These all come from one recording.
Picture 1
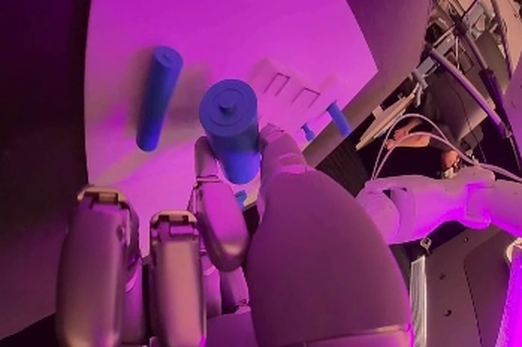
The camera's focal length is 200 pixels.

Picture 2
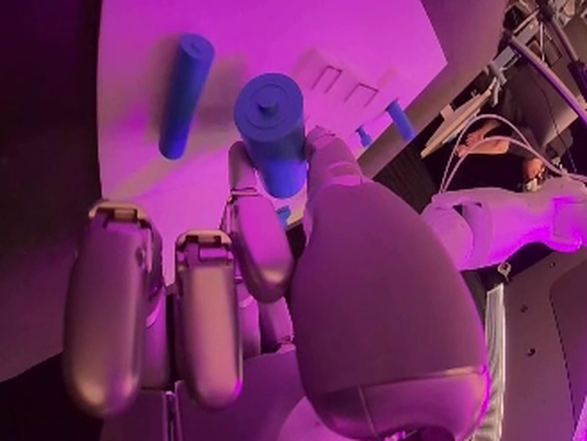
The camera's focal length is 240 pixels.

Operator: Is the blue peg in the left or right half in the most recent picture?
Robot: Left.
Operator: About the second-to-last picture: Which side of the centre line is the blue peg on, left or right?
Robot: Left.
